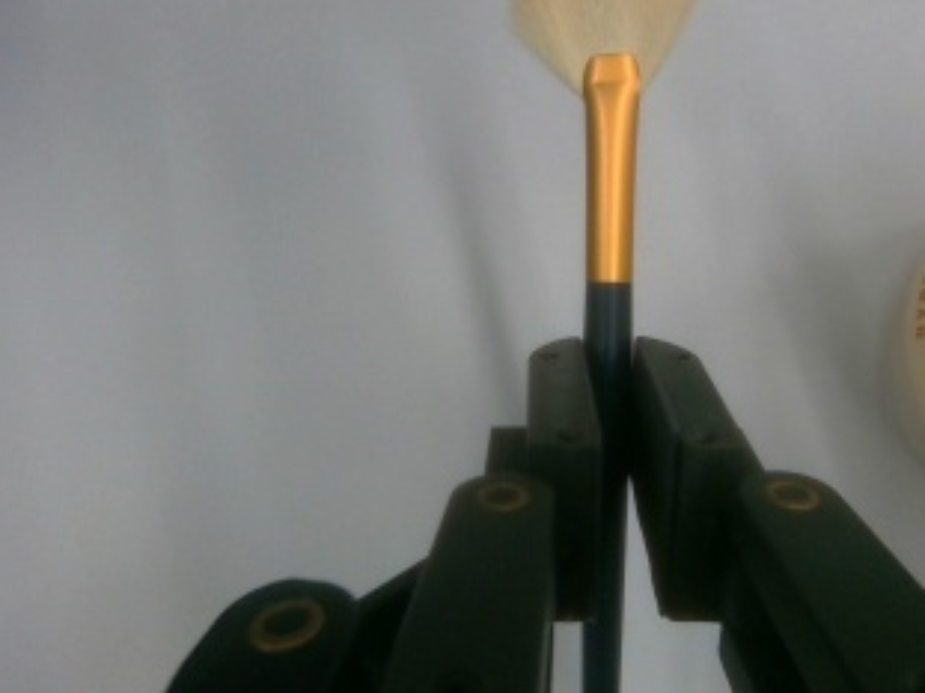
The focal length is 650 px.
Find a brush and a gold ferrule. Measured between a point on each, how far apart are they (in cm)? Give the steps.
Brush: pixel (602, 34), depth ≈ 8.6 cm
Gold ferrule: pixel (611, 81), depth ≈ 8.6 cm
Offset in the image plane ≈ 0.7 cm
Depth offset = 8.6 - 8.6 = 0.0 cm
Total distance = √(offset in the image plane² + depth offset²) = √(0.7² + 0.0²) = 0.7 cm
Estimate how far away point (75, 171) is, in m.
0.20
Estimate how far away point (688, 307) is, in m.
0.19
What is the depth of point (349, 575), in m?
0.17
